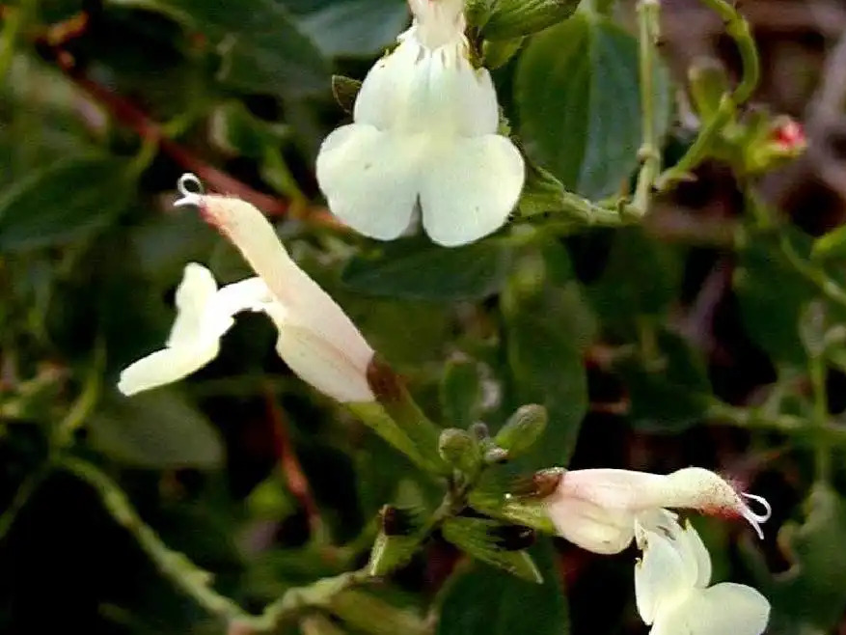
[request] Grasp planning: width of the green leaf seen at (546, 353)? Answer in centimeters. Just the number.
[reply] 0.8
[request] Of the green leaf seen at (546, 353) and the white flower seen at (423, 130), which lies nearer to the camera?
[reply] white flower
